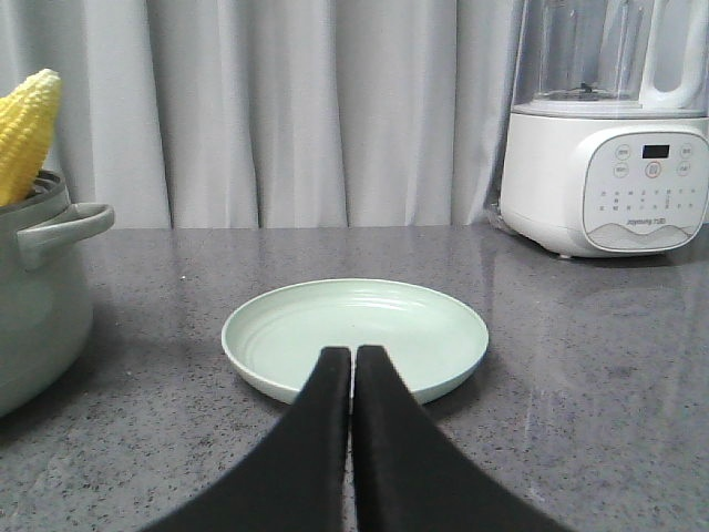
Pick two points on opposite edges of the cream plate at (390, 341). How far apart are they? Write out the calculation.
Physical size ≈ 18.7 cm
Edges: (222, 341), (487, 341)
Size in pixels = 487 − 222 = 265 px
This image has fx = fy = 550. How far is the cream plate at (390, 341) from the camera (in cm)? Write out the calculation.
Depth = focal length × physical size / size in pixels = 550 × 18.7 / 265 = 38.8 cm
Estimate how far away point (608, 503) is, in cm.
27.9
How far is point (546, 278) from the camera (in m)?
0.589
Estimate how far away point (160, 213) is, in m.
0.767
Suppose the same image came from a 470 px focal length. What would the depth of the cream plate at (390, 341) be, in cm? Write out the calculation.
Depth = focal length × physical size / size in pixels = 470 × 18.7 / 265 = 33.2 cm
